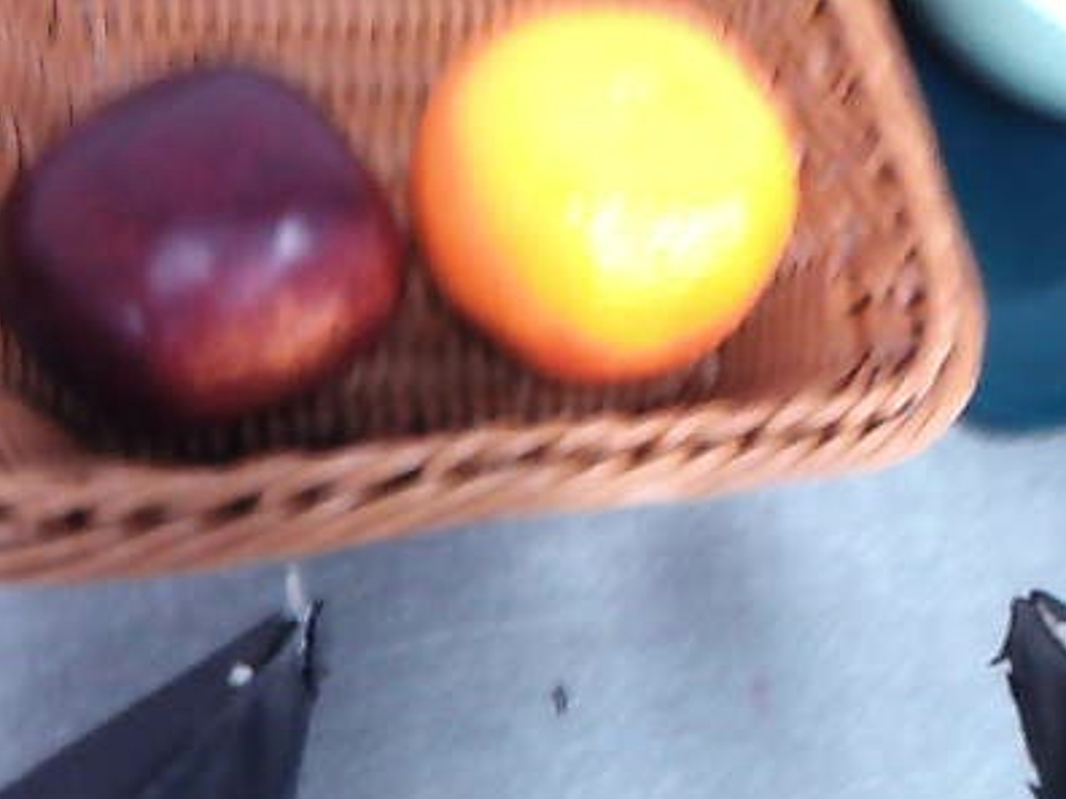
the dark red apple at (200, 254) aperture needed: 6 centimetres
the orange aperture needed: 7 centimetres
